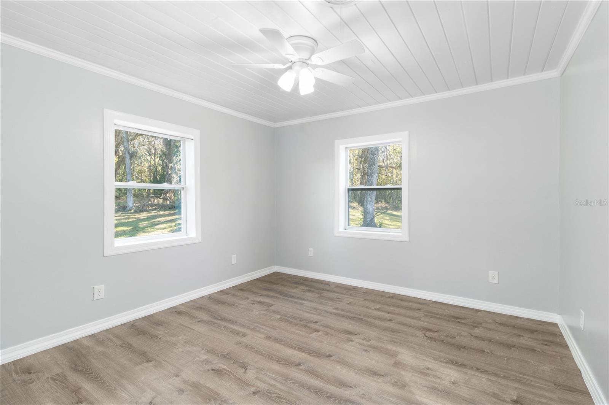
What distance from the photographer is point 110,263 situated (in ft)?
9.55

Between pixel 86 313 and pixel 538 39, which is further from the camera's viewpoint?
pixel 86 313

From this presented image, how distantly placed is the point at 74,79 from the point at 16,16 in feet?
2.14

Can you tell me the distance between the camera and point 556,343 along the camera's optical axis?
2.54 metres

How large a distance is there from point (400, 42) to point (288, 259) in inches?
135

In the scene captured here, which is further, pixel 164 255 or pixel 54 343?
pixel 164 255

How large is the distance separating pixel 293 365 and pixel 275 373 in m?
0.16

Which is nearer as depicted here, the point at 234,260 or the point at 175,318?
the point at 175,318

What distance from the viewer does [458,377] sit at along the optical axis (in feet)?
6.88

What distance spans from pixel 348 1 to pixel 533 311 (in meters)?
3.29

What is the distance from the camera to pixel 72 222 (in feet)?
8.71

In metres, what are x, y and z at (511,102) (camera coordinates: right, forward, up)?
(2.11, 3.15, 1.02)

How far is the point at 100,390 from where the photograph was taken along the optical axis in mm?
1967

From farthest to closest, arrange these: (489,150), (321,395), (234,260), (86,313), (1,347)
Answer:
1. (234,260)
2. (489,150)
3. (86,313)
4. (1,347)
5. (321,395)

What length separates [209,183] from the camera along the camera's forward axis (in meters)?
3.90

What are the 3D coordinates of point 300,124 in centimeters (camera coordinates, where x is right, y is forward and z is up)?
(-6, 468, 119)

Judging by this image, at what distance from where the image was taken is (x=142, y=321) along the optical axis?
304cm

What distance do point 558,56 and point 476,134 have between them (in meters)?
0.93

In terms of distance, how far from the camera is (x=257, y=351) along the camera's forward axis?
2467 mm

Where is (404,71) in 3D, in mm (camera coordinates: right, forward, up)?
(934, 2873, 1223)

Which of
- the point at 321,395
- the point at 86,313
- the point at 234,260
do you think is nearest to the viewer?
the point at 321,395

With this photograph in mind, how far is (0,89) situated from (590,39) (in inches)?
160

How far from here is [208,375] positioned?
213 cm
